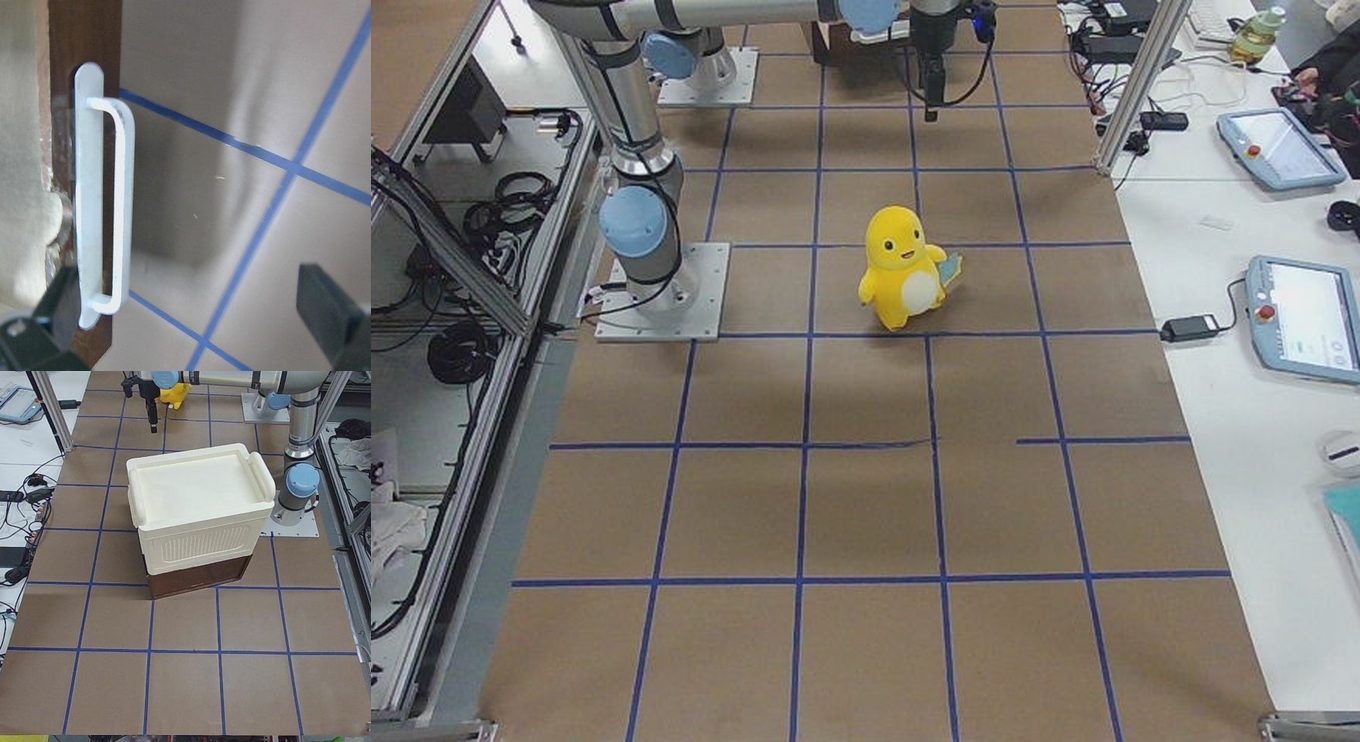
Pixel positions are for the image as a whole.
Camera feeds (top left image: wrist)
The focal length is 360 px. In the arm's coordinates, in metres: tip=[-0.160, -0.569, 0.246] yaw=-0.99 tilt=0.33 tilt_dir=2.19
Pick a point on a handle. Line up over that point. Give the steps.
Handle: at (90, 216)
Going straight down, the gripper lands at: (249, 175)
Error right in the image ≈ -0.079 m
Error up in the image ≈ 0.002 m
Image right, in the arm's axes = (cos(yaw), sin(yaw)) = (cos(-0.99), sin(-0.99)) = (0.549, -0.836)
Image up, in the arm's axes = (-sin(yaw), cos(yaw)) = (0.836, 0.549)
Move = error right * image right + error up * image up = -0.079 * (0.549, -0.836) + 0.002 * (0.836, 0.549) = (-0.042, 0.067) m
Target = tip + move = (-0.160, -0.569) + (-0.042, 0.067) = (-0.202, -0.502) m
Distance to move = sqrt((-0.042)^2 + 0.067^2) = 0.079 m
Already lined up (within 0.02 m)? 0.079 >= 0.02, so no
